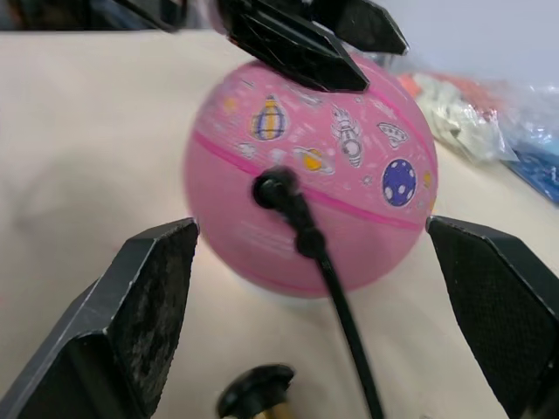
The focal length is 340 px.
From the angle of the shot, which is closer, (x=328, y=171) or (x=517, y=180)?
(x=328, y=171)

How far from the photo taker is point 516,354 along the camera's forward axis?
65mm

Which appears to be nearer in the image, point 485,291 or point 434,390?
point 485,291

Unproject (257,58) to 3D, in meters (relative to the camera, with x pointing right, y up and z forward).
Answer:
(-0.013, 0.087, 0.199)

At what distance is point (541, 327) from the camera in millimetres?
59

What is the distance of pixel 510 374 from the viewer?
67 millimetres

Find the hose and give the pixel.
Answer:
[336, 301]

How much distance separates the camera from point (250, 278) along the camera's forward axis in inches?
8.93

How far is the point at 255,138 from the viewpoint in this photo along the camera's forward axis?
7.43 inches

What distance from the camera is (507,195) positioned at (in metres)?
0.459

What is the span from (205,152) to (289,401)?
162 millimetres

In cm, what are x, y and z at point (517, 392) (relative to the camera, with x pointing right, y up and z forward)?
(4.6, -3.6, 6.5)

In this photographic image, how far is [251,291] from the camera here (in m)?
0.269

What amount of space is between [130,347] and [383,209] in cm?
16.7

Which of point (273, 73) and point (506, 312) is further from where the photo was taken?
point (273, 73)

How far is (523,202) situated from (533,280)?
0.481 m

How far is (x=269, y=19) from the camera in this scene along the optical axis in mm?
188

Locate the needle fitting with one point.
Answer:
(276, 187)

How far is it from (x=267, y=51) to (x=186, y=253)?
0.142 meters
